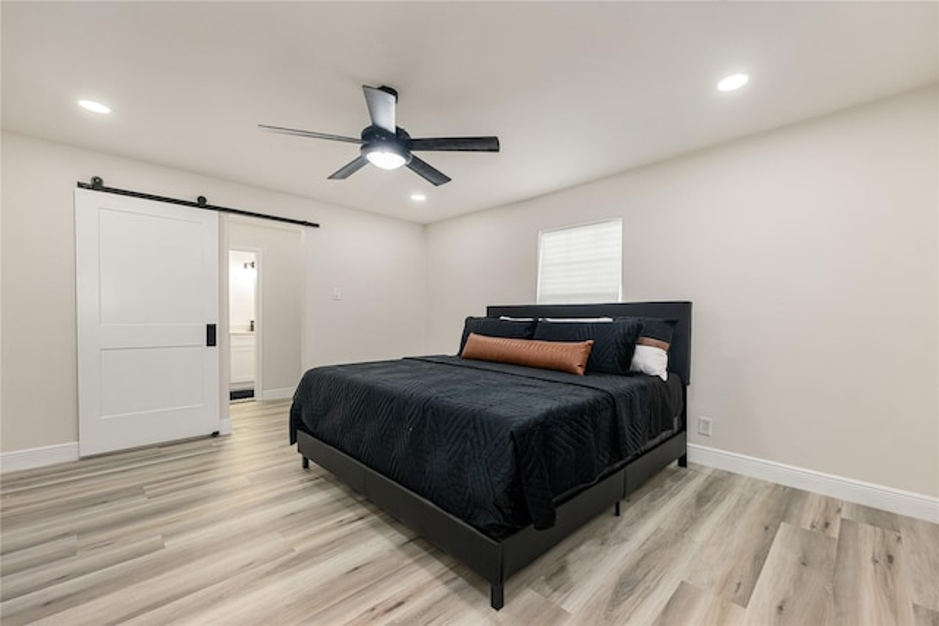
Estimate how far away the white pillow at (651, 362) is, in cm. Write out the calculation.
Endpoints: (632, 356), (667, 366)
Real size: about 25.5 cm
Size in pixels = sqrt((667 - 632)^2 + (366 - 356)^2) = 36 px
Focal length: about 380 px
Distance = focal length * real size / size in pixels = 380 * 25.5 / 36 = 269.2 cm
